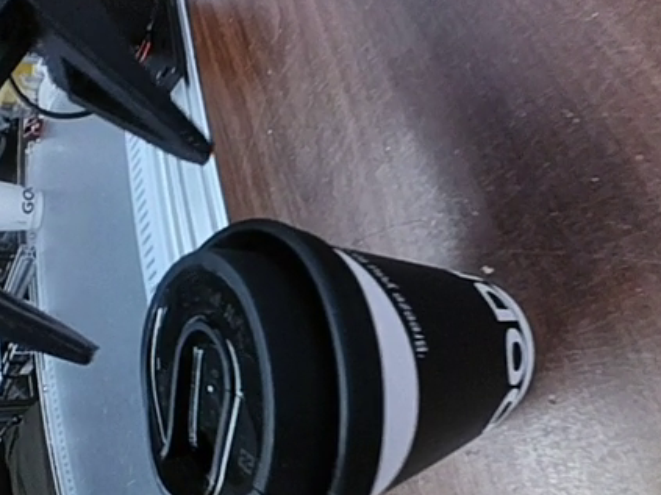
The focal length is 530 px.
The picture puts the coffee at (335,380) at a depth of 10.5 centimeters.
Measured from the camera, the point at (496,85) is 20.8 centimeters away.
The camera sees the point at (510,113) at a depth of 20.3 centimeters.
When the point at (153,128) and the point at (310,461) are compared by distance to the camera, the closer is the point at (310,461).
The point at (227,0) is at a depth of 37.2 centimeters.
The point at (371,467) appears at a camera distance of 10.4 centimeters.
